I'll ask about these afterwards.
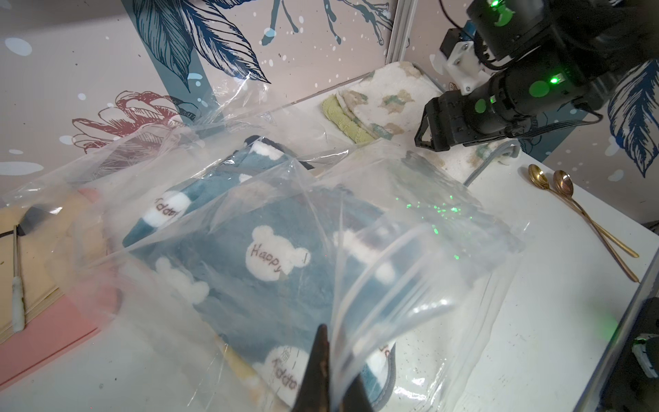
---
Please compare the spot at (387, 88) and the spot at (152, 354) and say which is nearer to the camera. the spot at (152, 354)
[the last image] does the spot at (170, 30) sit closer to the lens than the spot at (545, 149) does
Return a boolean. true
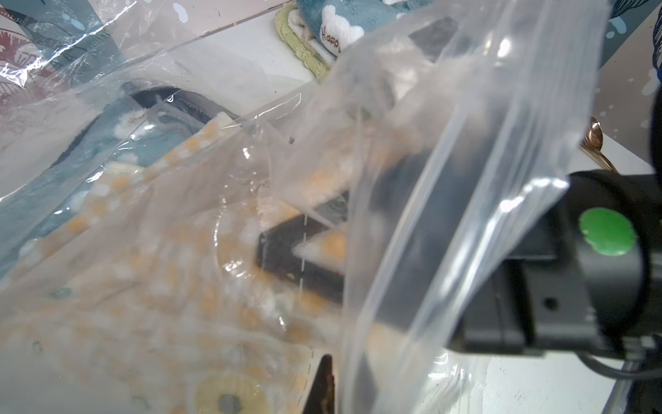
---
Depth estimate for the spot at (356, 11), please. about 35.9 centimetres
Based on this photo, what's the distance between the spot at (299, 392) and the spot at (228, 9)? about 57.2 centimetres
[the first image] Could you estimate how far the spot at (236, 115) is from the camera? about 56.5 centimetres
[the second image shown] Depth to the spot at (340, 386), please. about 8.2 centimetres
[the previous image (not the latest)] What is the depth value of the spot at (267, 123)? about 56.1 centimetres
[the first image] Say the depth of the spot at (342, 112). about 52.9 centimetres
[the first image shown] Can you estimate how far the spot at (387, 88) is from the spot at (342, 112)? about 11.9 centimetres
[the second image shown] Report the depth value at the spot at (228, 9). about 50.4 centimetres
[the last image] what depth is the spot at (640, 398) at about 26.2 centimetres
